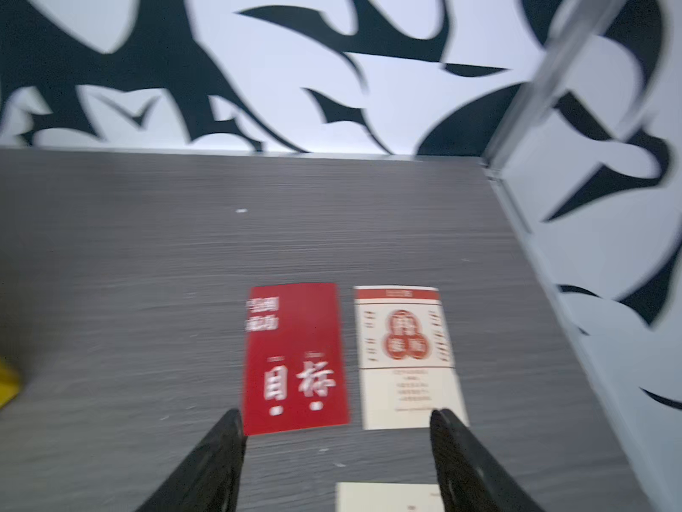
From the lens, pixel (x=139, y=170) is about 0.416 metres away.
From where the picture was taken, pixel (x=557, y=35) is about 0.375 metres away.
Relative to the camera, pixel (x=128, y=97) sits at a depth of 0.408 metres.
